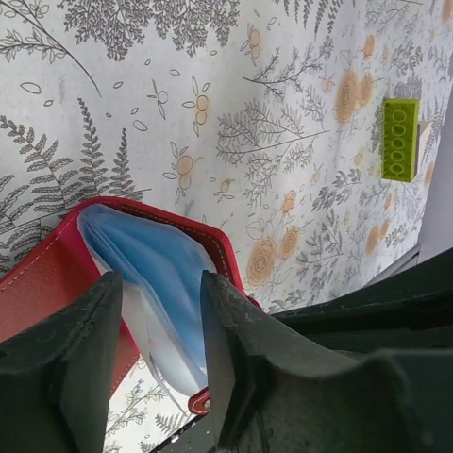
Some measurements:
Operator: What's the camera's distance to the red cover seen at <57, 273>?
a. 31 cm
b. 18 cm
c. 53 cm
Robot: b. 18 cm
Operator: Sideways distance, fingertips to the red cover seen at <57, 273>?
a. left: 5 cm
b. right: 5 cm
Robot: a. left: 5 cm
